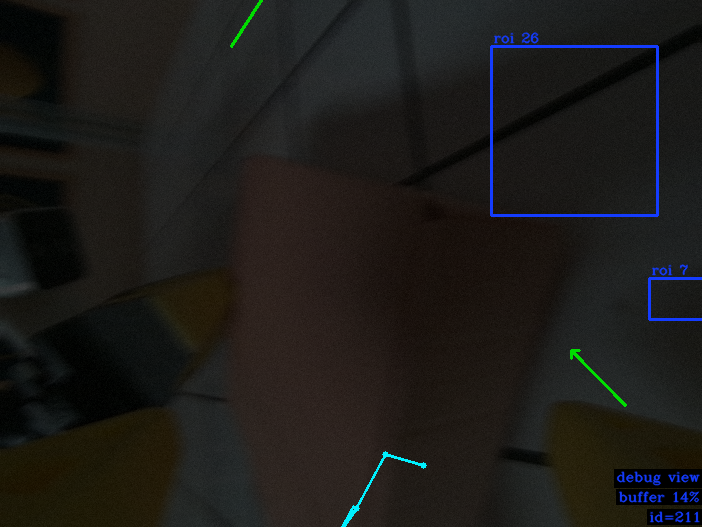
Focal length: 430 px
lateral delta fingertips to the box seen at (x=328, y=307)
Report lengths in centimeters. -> left: 0.9
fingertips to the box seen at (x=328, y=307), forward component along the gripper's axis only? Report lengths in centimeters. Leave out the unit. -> 4.4
